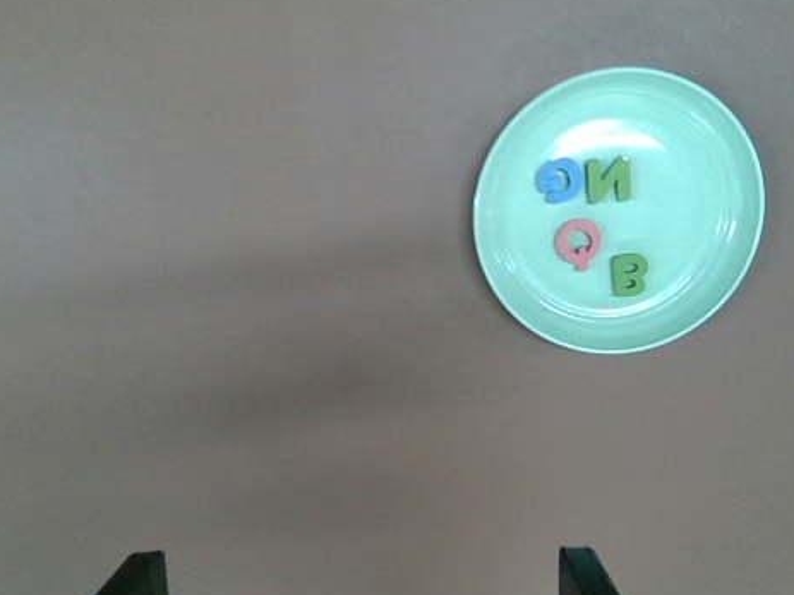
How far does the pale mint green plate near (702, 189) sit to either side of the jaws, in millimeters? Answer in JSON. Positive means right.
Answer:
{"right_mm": 222}
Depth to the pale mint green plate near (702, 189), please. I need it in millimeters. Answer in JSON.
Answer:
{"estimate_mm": 465}
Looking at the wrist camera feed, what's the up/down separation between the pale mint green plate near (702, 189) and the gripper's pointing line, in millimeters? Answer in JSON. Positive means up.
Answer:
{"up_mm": 116}
